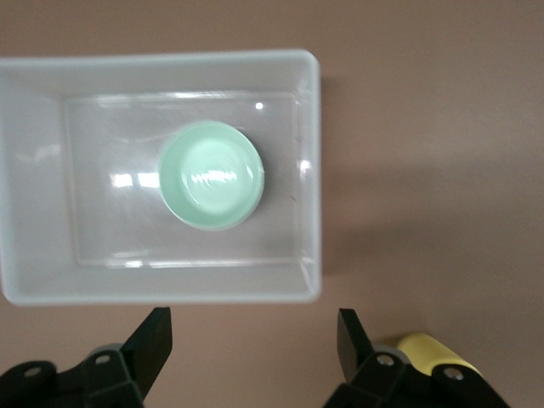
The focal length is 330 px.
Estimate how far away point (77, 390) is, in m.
0.101
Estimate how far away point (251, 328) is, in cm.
43.5
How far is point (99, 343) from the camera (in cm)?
43.9
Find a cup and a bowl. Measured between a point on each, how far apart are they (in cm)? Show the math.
Cup: at (425, 347), depth ~ 39.4 cm
Bowl: at (211, 174), depth ~ 41.6 cm
Gap in the image plane ~ 33.6 cm
Depth gap = 41.6 - 39.4 = 2.2 cm
Total distance = sqrt(gap in the image plane**2 + depth gap**2) = sqrt(33.6**2 + 2.2**2) = 33.7 cm
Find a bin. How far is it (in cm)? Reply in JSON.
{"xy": [310, 170], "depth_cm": 33.5}
